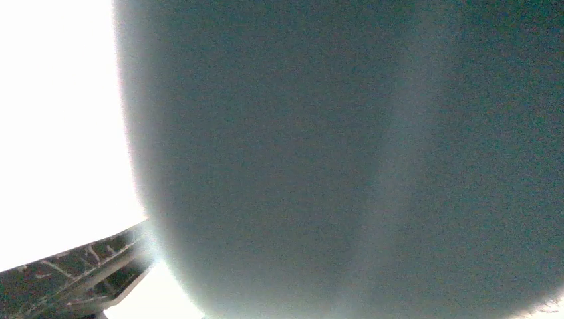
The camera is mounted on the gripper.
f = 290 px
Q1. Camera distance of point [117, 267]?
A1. That's 10.7 centimetres.

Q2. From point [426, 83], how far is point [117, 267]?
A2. Straight line: 11.9 centimetres.

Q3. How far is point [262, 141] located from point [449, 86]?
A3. Around 4.3 centimetres, point to point.

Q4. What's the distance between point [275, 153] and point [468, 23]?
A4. Estimated: 5.0 centimetres.

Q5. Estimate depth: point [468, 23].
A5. 6.0 centimetres from the camera.

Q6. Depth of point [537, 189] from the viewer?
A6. 6.8 centimetres from the camera.

